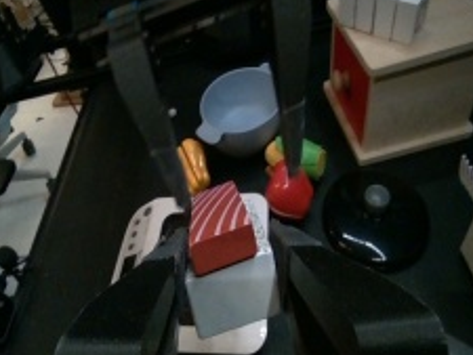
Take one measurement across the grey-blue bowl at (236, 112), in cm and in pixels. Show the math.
Physical span ≈ 11.6 cm
Opposite edges: (228, 72), (243, 155)
Span in pixels = √((243 - 228)² + (155 - 72)²) = 84 px
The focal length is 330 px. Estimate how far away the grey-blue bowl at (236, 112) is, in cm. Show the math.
Distance from the camera = focal length · physical span / span in pixels = 330 · 11.6 / 84 = 45.6 cm
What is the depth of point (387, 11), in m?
0.366
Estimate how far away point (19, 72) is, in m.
0.699
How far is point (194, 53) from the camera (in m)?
0.674
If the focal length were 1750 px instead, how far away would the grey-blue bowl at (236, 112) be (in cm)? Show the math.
Distance from the camera = focal length · physical span / span in pixels = 1750 · 11.6 / 84 = 241.7 cm
